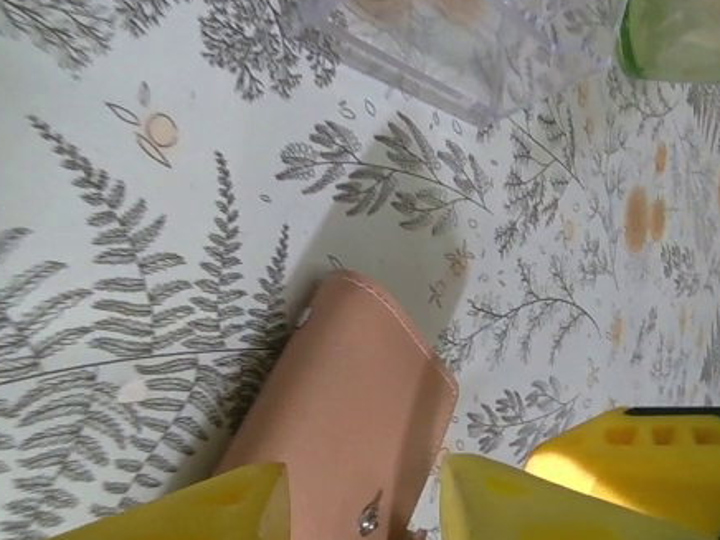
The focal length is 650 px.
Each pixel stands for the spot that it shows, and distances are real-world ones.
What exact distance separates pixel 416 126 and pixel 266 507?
158mm

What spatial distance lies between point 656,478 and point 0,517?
0.532 ft

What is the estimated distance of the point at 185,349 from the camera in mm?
152

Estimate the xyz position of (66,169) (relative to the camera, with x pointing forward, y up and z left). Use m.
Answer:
(0.127, 0.020, 0.059)

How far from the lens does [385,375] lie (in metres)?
0.176

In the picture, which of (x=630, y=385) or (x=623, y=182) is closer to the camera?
(x=623, y=182)

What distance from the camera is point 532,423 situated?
0.975ft

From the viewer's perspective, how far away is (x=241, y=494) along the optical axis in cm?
8.0

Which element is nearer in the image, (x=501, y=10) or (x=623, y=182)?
(x=501, y=10)

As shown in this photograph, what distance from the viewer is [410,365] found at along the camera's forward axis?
185 millimetres

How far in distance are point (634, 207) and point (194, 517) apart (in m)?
0.359

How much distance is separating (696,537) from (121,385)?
114 millimetres

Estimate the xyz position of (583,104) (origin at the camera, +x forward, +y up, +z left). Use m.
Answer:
(0.311, 0.080, -0.109)

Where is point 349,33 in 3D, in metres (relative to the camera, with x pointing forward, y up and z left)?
(0.183, 0.068, 0.003)

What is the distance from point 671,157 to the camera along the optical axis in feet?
1.384

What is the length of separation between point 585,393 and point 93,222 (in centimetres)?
28.4

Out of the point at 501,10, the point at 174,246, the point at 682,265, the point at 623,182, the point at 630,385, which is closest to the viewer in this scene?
the point at 174,246

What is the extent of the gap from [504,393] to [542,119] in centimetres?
11.9

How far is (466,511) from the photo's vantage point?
2.93 inches

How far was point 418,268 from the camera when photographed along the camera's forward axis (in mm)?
220

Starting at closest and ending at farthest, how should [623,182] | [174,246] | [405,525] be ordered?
[174,246], [405,525], [623,182]

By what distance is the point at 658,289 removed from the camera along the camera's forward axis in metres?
0.424
